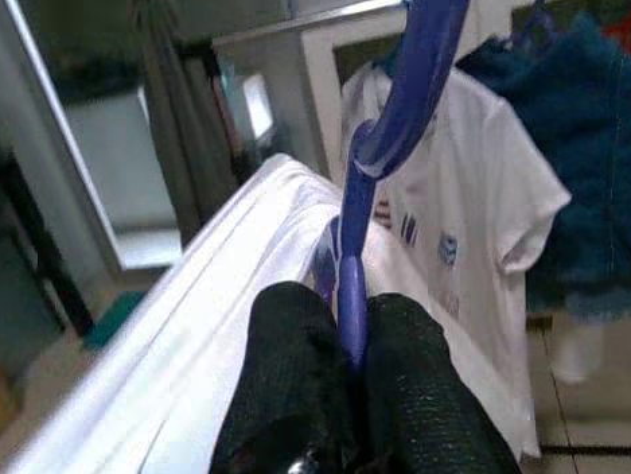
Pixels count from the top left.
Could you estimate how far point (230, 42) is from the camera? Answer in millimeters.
769 mm

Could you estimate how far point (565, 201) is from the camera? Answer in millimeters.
614 mm

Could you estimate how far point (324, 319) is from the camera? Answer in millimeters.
82 mm

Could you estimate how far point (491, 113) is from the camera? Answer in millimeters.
611 mm

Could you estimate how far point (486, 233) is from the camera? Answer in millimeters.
682 mm

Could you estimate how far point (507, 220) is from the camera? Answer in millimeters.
649 mm

